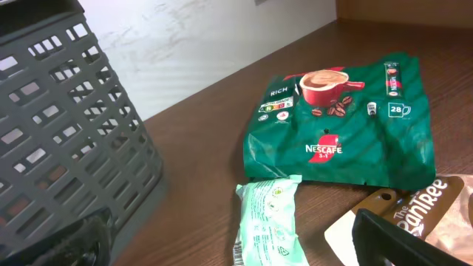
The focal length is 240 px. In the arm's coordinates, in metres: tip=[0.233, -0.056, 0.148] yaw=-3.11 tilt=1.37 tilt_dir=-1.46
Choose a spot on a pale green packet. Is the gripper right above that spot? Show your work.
Pale green packet: at (267, 246)
Going straight down, the gripper lands: below the picture
Error right in the picture: about -0.016 m
Error up in the picture: about 0.053 m
Picture right, in the arm's axes = (cos(yaw), sin(yaw)) = (cos(-3.11), sin(-3.11)) = (-1.000, -0.032)
Picture up, in the arm's axes = (-sin(yaw), cos(yaw)) = (0.032, -1.000)
Move = error right * picture right + error up * picture up = -0.016 * (-1.000, -0.032) + 0.053 * (0.032, -1.000) = (0.018, -0.052) m
Goal = tip + move = (0.233, -0.056) + (0.018, -0.052) = (0.251, -0.108) m
Distance to move = sqrt(0.018^2 + (-0.052)^2) = 0.055 m
Lined up (within 0.02 m)? 0.055 >= 0.02, so no
